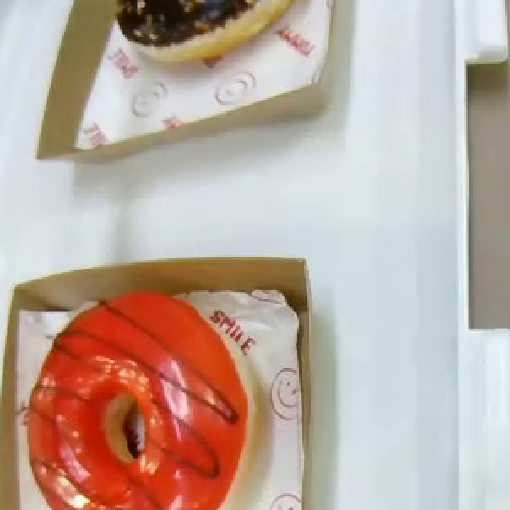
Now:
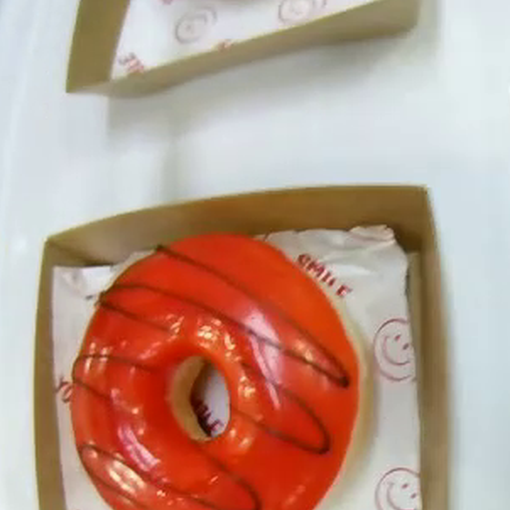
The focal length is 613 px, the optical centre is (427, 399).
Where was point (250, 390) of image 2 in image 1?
[159, 423]
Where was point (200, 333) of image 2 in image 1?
[124, 374]
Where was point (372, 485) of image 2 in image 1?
[265, 507]
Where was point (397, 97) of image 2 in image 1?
[305, 175]
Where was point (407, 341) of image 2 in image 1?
[296, 388]
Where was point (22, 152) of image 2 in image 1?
[2, 203]
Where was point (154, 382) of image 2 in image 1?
[91, 412]
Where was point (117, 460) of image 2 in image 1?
[61, 475]
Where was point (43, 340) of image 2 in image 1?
[8, 370]
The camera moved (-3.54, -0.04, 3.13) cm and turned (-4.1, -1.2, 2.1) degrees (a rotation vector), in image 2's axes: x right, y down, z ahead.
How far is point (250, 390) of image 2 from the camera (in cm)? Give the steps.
Same point in image 1: (159, 423)
Lens distortion: too large to triangulate
Depth ≈ 15.3 cm
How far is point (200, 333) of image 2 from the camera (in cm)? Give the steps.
Same point in image 1: (124, 374)
Lens distortion: too large to triangulate
Depth ≈ 15.3 cm
